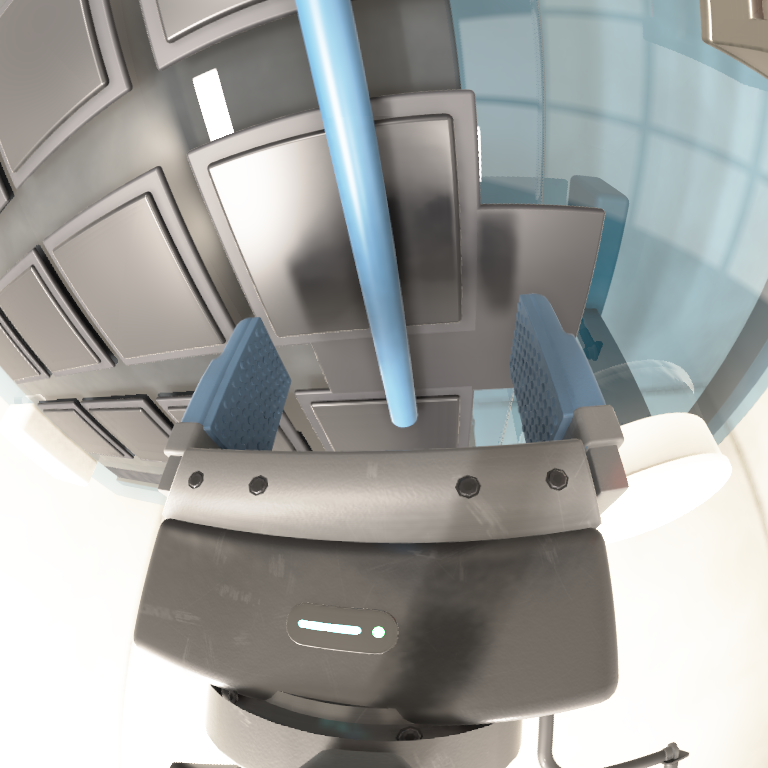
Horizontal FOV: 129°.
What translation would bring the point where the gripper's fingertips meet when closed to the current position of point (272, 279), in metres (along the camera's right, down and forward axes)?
(-0.052, -0.030, 0.010)

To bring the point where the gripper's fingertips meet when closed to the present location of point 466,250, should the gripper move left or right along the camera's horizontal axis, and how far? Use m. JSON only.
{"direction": "right", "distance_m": 0.031}

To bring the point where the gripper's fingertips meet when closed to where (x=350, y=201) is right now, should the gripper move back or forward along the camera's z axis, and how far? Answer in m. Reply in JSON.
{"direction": "back", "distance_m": 0.028}

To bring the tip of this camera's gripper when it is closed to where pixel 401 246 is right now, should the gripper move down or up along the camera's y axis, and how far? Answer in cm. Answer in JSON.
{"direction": "up", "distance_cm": 3.7}

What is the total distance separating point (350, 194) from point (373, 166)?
0.040 feet

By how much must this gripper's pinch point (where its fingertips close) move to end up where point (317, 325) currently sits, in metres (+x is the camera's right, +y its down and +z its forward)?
(-0.034, -0.012, 0.030)

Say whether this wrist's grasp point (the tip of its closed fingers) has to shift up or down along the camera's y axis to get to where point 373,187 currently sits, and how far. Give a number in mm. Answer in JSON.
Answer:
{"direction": "up", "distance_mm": 47}

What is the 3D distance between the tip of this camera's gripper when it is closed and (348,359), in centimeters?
5.5

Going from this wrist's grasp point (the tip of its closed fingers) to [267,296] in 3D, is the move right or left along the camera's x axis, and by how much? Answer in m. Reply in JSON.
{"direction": "left", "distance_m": 0.056}

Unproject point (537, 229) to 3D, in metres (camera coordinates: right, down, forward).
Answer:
(0.061, -0.062, 0.117)

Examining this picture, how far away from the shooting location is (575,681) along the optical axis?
3.3 cm

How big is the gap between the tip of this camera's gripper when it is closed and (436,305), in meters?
0.03

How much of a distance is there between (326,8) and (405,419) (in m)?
0.19

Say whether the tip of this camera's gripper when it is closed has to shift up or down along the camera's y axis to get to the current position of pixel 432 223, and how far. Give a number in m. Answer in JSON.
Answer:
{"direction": "up", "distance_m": 0.044}

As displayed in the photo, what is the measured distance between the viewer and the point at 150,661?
80.3 cm

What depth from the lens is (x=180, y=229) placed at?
0.12 metres

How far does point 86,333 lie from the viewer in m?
0.17

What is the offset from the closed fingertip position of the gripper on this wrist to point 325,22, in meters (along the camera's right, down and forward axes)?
(-0.019, -0.083, -0.075)

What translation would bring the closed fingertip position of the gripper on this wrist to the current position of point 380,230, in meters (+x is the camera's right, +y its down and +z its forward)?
(-0.004, -0.037, -0.020)
